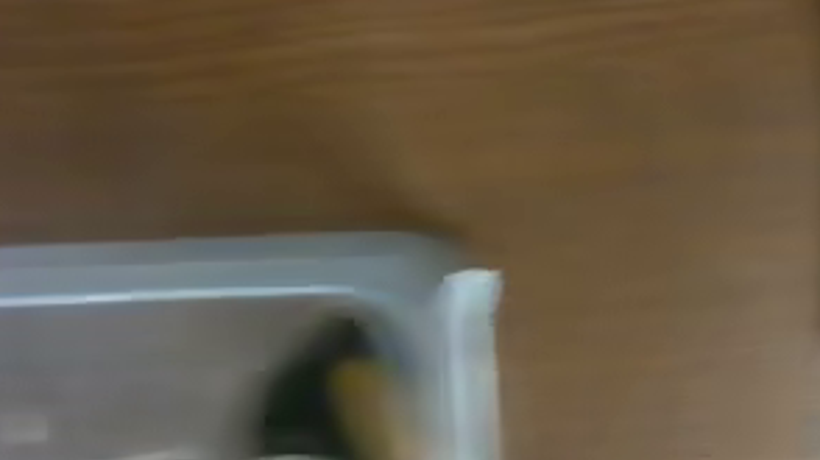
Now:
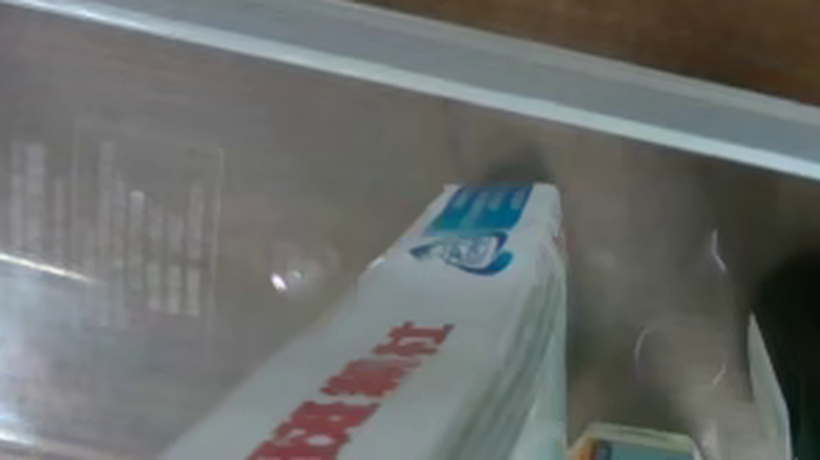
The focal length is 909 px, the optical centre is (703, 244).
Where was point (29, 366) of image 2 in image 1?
out of view
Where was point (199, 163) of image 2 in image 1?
out of view
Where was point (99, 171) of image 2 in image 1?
out of view
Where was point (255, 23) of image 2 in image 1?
out of view
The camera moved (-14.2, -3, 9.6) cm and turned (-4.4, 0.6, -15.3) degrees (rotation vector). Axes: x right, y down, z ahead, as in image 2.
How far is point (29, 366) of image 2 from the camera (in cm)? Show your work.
In image 1: out of view, so can't triangulate
Depth by eye ≈ 20.2 cm
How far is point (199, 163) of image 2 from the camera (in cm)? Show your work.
In image 1: out of view, so can't triangulate
Depth by eye ≈ 19.0 cm
